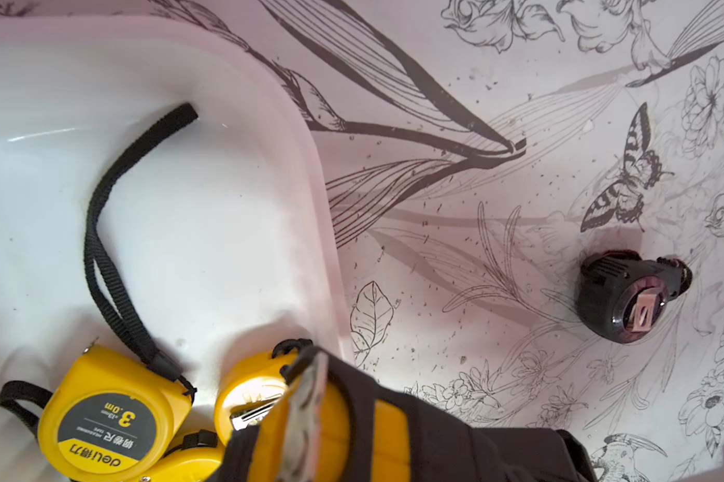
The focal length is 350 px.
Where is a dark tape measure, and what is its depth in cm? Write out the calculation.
Location: (626, 290)
Endpoints: (624, 342), (639, 255)
Size in the image = sqrt((639 - 624)**2 + (342 - 255)**2) = 88 px
Actual size ~ 6.1 cm
Depth = focal length * actual size / size in the image = 350 * 6.1 / 88 = 24.3 cm
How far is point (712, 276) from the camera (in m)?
0.316
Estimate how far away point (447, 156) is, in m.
0.209
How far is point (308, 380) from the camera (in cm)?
6.9
